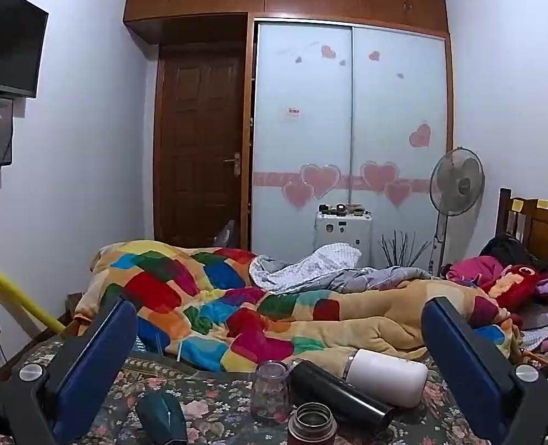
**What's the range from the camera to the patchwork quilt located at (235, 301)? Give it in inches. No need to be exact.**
44

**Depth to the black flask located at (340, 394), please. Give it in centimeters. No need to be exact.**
49

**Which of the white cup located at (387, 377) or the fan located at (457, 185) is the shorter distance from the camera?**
white cup

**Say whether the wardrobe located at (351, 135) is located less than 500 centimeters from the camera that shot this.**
yes

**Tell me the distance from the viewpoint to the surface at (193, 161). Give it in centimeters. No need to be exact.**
303

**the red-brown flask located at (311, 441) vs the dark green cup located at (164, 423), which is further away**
dark green cup

